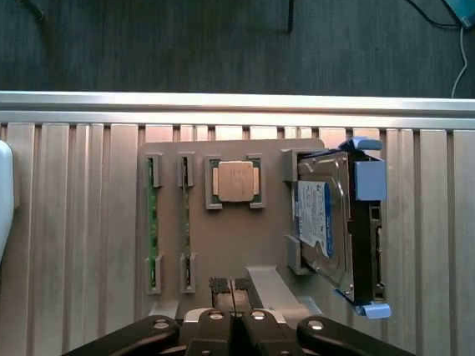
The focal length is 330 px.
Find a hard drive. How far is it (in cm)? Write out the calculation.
Position in the image: (341, 188)
Edges: (339, 149), (339, 291)
Size in pixels = 291 - 149 = 142 px
True size ≈ 10.3 cm
Distance = focal length × true size / size in pixels = 330 × 10.3 / 142 = 23.9 cm
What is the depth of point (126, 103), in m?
0.379
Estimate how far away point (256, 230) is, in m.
0.366
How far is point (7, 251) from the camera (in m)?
0.368
